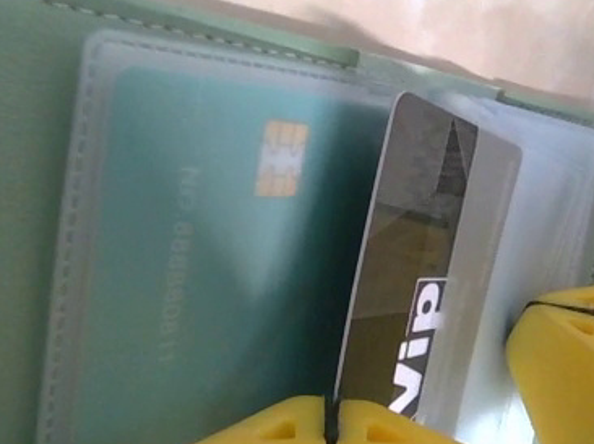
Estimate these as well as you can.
Looking at this photo, is the teal card located at (192, 277) or point (434, 51) farther from where the picture was taken?
A) point (434, 51) B) the teal card located at (192, 277)
A
In this photo, does point (283, 261) lie less than 5cm from the point the shot was taken from?
A) Yes B) No
B
Tell me the distance from the camera to point (367, 316).
A) 20.1cm B) 14.1cm C) 28.7cm D) 9.8cm
D
